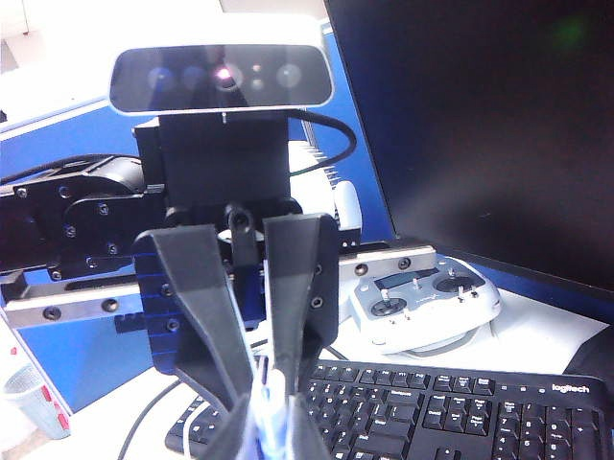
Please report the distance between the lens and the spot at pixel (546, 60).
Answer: 283 mm
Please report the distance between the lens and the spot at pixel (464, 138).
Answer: 371 mm
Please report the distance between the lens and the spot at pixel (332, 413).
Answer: 463 mm
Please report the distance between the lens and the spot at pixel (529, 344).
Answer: 491 mm
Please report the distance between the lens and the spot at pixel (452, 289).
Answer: 530 mm
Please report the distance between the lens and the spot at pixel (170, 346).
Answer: 161 mm
